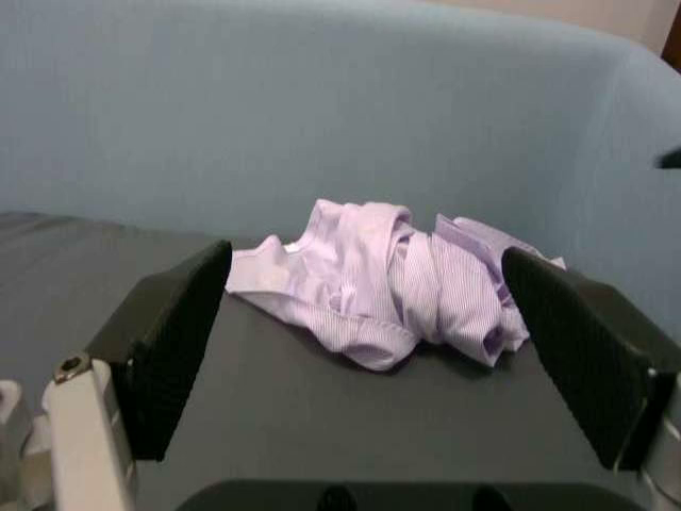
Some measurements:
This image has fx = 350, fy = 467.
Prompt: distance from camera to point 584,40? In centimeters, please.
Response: About 68.2 cm.

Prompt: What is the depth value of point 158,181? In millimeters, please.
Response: About 688 mm.

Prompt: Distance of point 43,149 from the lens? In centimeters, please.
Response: About 66.3 cm.

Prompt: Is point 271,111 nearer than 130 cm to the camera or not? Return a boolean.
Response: True

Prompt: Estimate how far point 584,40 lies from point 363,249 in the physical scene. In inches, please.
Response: About 23.7 in.

